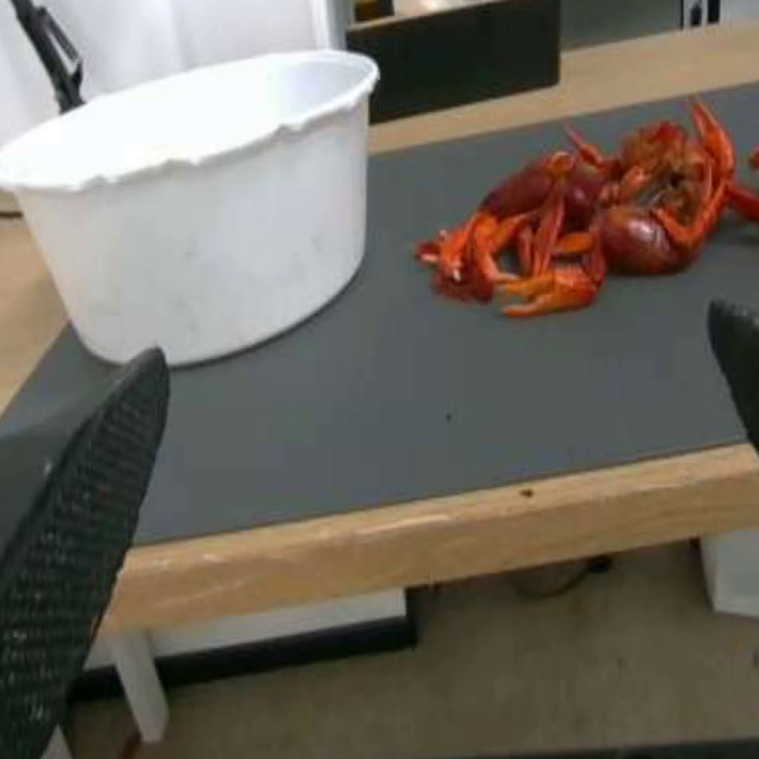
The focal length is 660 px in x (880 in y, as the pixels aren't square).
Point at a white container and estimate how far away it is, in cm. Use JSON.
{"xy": [194, 201], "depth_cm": 32.5}
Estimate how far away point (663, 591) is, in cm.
108.7
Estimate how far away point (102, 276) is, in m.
0.346
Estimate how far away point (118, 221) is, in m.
0.326
